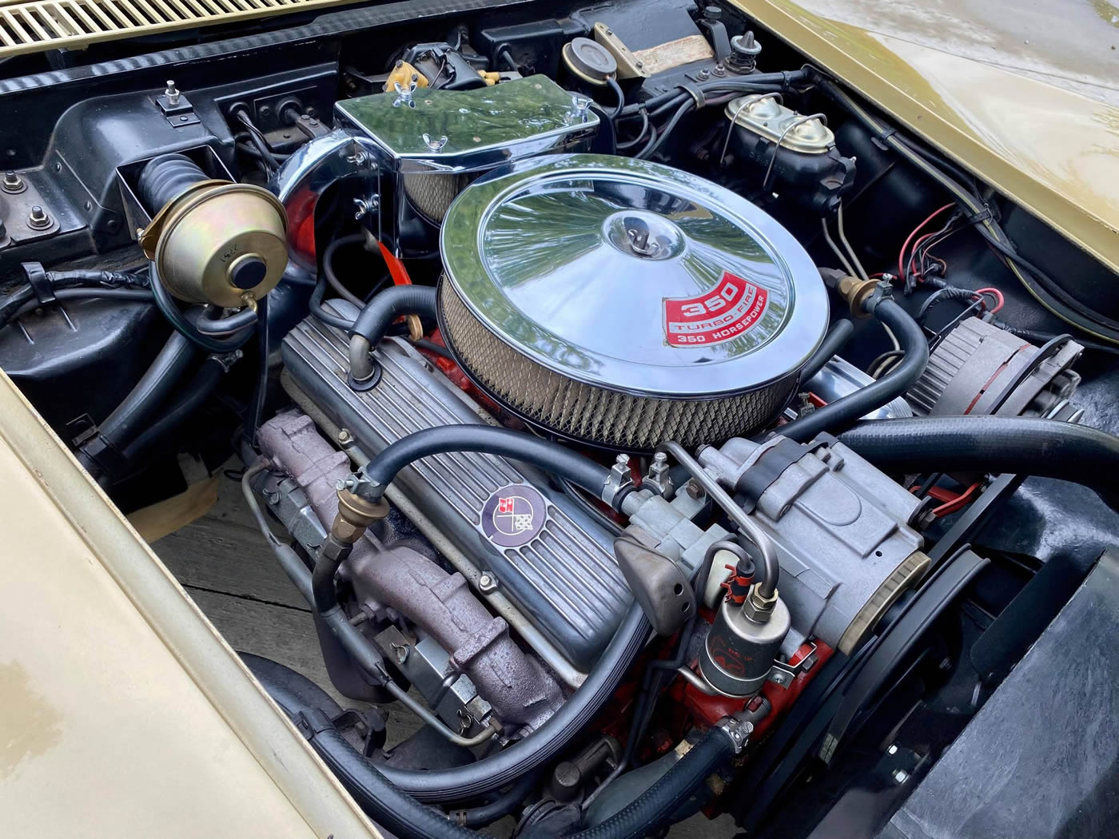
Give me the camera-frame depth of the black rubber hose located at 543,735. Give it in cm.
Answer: 100.3cm.
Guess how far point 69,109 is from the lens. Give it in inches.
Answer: 46.4in.
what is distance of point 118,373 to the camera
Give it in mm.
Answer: 1134mm.
